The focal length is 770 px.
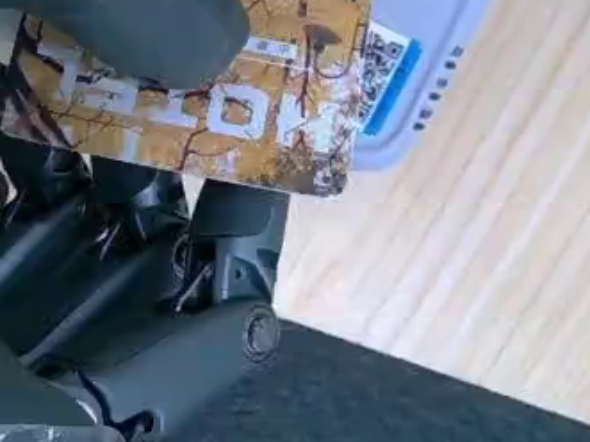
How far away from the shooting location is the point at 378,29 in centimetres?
15.7

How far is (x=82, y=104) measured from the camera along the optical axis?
4.66 inches

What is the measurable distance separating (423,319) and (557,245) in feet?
0.134

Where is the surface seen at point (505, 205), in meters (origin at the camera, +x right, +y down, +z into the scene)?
(0.054, -0.004, 0.208)

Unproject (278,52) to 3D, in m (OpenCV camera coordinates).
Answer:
(-0.003, -0.027, 0.122)

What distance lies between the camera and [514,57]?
0.624 ft

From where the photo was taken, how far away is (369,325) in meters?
0.217

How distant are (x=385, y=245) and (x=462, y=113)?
3.9cm

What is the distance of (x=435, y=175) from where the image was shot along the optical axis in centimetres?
19.9

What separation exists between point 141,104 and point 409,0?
6.5cm

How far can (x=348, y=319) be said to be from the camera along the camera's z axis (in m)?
0.215

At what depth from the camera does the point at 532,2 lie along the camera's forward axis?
0.185m

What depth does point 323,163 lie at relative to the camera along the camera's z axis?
0.411 feet

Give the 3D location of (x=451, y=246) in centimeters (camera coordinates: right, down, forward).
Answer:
(4.1, 0.6, 21.0)

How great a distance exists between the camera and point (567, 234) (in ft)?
0.706
